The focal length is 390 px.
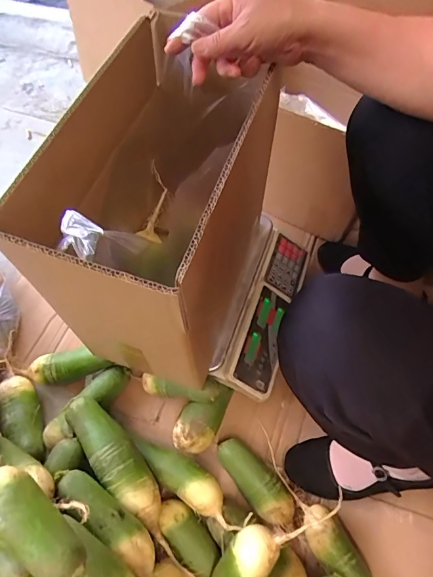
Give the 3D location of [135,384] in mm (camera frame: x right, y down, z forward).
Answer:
(-145, 172, 689)

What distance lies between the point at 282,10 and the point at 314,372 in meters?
0.335

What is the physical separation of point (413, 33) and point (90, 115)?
34.5 cm

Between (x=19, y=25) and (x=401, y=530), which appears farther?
(x=19, y=25)

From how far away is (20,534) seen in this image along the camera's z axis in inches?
14.86

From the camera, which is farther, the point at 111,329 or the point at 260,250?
the point at 260,250

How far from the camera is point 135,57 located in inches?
18.83

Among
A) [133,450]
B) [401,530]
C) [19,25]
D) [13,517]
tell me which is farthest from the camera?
[19,25]

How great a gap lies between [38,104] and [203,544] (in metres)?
1.303

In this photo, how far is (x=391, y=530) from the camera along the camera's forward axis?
2.061ft

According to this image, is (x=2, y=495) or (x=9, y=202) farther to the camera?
(x=2, y=495)

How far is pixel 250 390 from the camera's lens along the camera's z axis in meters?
0.649

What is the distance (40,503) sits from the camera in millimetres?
419

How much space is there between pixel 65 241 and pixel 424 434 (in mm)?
324

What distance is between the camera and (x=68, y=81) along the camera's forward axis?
1.339 metres

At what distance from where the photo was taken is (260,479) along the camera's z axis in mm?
585

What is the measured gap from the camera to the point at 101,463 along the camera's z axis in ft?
1.783

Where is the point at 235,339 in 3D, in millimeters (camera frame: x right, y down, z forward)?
(33, 87, 657)

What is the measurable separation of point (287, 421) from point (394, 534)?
0.764 feet

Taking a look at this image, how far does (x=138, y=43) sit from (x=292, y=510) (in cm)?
67.6

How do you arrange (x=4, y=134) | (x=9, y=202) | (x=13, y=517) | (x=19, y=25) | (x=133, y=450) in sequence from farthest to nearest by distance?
1. (x=19, y=25)
2. (x=4, y=134)
3. (x=133, y=450)
4. (x=13, y=517)
5. (x=9, y=202)

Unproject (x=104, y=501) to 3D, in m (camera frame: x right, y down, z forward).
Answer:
(-0.146, 0.278, 0.500)

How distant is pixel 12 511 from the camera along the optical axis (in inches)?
15.45
